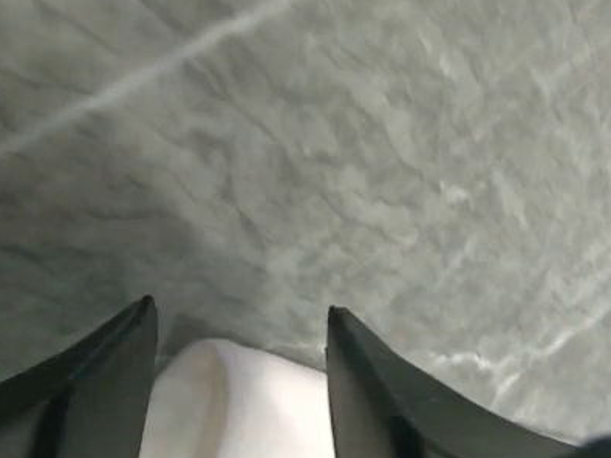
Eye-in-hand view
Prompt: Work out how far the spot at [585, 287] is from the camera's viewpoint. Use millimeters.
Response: The spot at [585, 287] sits about 321 mm away.

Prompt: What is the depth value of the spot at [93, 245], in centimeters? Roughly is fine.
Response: About 14 cm from the camera.

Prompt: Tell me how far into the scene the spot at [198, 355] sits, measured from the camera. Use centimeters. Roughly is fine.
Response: I'd estimate 17 cm.

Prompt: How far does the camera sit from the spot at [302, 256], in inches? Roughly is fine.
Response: Maybe 7 in.

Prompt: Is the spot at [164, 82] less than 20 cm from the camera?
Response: Yes.

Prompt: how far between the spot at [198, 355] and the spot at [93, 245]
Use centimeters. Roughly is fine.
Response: approx 5 cm

